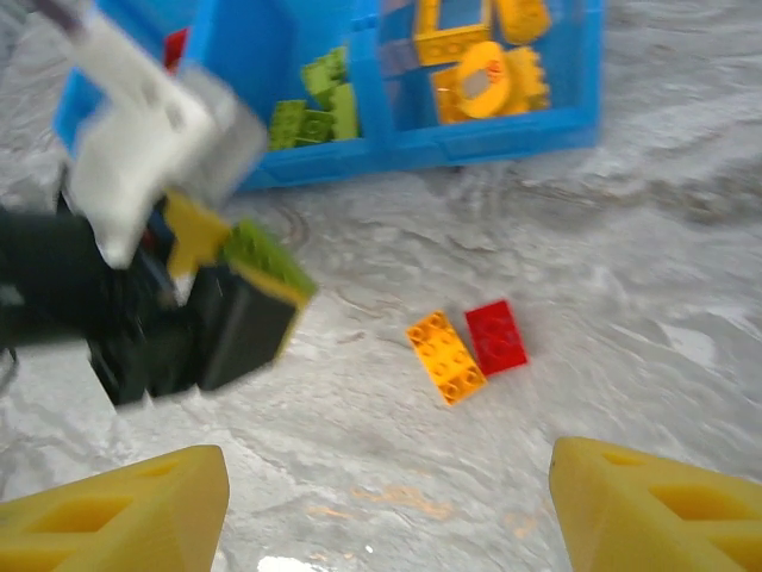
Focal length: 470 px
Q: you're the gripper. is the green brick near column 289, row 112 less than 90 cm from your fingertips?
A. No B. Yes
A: B
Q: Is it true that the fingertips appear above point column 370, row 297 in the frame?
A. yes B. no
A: B
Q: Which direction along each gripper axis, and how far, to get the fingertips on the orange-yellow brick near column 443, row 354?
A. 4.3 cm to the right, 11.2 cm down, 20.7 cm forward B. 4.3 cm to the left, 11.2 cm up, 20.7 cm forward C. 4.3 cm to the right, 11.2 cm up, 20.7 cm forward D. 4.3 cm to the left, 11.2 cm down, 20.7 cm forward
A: A
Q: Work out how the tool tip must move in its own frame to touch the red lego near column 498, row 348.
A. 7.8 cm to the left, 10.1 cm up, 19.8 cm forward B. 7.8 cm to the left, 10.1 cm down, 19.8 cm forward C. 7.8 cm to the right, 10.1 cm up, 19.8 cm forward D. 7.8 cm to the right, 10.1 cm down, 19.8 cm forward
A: D
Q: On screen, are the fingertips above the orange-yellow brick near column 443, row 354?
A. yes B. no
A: B
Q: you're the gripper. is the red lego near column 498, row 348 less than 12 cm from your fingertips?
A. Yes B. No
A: B
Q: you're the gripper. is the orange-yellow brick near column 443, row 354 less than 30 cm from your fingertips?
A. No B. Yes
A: B
